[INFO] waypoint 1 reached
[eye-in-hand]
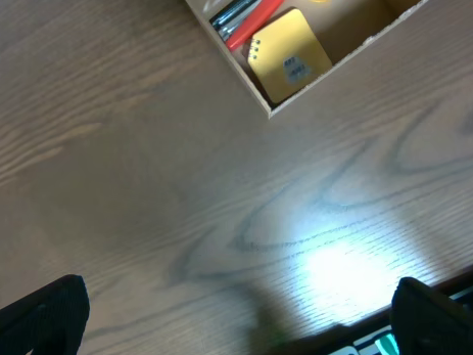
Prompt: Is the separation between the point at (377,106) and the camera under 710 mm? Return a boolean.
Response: True

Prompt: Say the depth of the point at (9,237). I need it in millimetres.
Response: It's roughly 449 mm from the lens.

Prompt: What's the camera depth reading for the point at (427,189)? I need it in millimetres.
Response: I'd estimate 395 mm.

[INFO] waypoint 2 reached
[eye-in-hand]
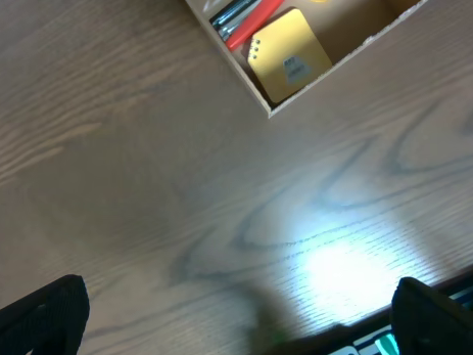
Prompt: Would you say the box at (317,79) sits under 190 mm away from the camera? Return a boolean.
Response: False

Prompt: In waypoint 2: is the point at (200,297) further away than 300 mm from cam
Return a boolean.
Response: True

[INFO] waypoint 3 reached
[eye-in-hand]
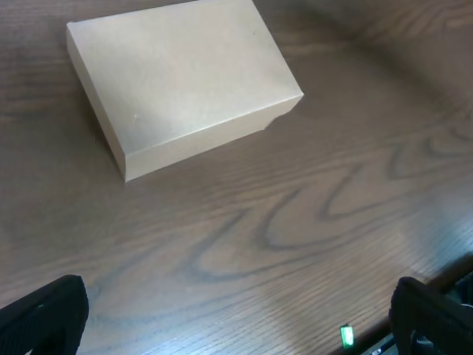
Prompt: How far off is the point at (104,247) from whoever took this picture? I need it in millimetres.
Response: 346 mm, roughly.

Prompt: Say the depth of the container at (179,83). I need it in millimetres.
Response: 308 mm or so.

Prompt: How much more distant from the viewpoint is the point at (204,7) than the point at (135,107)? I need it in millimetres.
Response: Estimated 54 mm.

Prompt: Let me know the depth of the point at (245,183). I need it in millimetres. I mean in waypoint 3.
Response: The point at (245,183) sits about 416 mm away.

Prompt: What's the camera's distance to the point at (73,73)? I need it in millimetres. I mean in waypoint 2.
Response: About 412 mm.

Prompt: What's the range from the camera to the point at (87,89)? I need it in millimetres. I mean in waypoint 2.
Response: I'd say 413 mm.

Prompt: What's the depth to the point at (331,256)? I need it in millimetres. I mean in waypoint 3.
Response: Maybe 428 mm.

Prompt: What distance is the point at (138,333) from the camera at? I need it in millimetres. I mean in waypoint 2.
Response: It's 449 mm away.

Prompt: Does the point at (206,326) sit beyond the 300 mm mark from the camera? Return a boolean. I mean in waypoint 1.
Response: True

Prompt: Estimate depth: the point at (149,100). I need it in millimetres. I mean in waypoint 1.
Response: Around 409 mm.

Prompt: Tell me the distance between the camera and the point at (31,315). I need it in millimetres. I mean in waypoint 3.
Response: About 71 mm from the camera.

